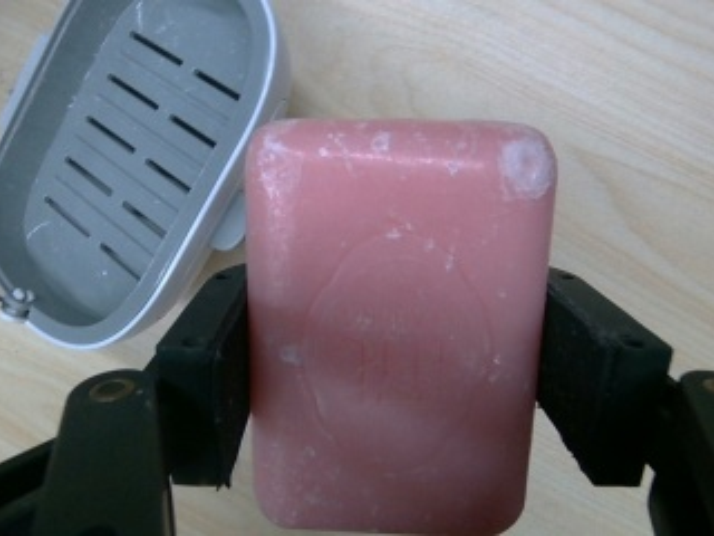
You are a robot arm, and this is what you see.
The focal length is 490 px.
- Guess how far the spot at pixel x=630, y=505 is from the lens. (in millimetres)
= 193
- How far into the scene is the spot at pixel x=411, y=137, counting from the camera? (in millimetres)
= 77
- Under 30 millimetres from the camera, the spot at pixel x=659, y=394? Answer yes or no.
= No.
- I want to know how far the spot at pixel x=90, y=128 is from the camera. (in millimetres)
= 166
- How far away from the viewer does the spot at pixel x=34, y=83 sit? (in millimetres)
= 159
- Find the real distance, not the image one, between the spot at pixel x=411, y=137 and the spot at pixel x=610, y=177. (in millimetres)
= 137
